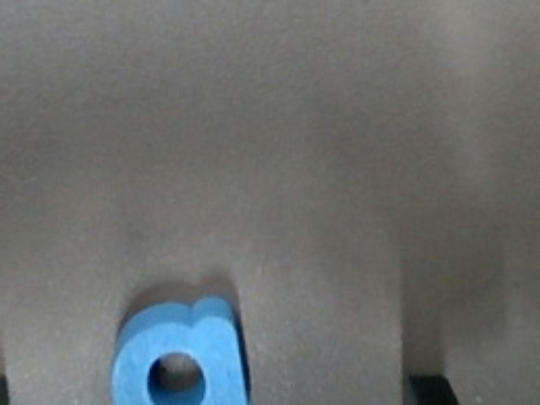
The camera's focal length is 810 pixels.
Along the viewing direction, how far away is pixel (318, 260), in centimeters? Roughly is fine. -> 15
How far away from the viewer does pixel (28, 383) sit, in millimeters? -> 153
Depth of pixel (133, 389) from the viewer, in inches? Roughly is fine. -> 6
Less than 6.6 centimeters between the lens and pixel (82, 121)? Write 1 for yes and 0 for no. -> 0
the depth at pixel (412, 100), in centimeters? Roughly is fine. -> 15
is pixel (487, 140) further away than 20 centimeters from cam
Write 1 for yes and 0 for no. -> 0
